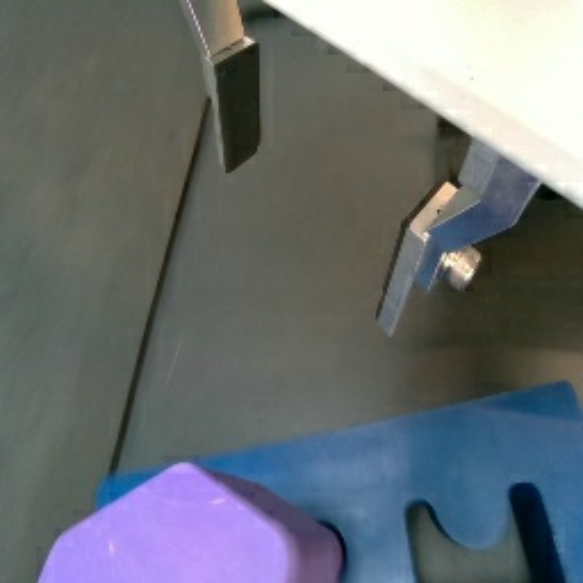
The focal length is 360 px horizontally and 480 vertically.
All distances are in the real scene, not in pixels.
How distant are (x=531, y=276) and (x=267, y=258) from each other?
0.557 ft

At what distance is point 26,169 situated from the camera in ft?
0.820

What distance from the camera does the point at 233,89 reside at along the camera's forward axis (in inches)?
5.88

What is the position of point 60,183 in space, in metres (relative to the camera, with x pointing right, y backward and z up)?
(-0.165, -0.260, 0.061)

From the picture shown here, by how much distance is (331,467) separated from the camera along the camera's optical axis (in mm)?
160

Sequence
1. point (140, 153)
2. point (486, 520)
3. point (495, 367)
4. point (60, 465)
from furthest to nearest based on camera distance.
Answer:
point (140, 153)
point (60, 465)
point (495, 367)
point (486, 520)

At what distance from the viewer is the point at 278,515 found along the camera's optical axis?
74mm

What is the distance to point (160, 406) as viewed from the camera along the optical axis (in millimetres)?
255

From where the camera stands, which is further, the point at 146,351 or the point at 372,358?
the point at 146,351

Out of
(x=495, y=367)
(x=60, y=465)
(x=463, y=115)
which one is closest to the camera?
(x=463, y=115)

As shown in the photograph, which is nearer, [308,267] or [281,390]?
[281,390]

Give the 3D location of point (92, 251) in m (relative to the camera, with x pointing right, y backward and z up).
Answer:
(-0.143, -0.263, 0.024)

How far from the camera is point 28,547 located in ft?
0.702

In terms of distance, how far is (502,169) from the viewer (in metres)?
0.087

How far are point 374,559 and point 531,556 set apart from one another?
0.071m

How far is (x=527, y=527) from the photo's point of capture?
0.499 feet

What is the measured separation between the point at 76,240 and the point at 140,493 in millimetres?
231

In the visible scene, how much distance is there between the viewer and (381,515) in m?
0.148

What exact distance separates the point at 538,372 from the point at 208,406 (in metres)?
0.198

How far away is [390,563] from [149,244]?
238 mm

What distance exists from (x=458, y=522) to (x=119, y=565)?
12.6 centimetres

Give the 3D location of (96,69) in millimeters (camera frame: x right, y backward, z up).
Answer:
(-154, -290, 138)
